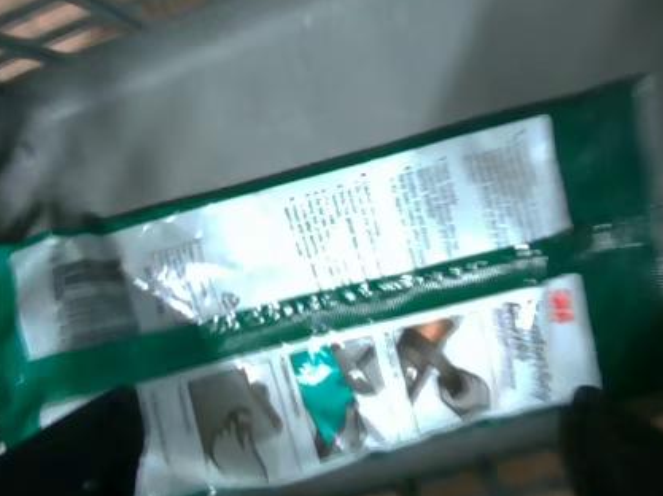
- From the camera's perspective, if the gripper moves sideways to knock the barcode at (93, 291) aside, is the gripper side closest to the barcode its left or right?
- left
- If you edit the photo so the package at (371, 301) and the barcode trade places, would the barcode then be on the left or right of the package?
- right
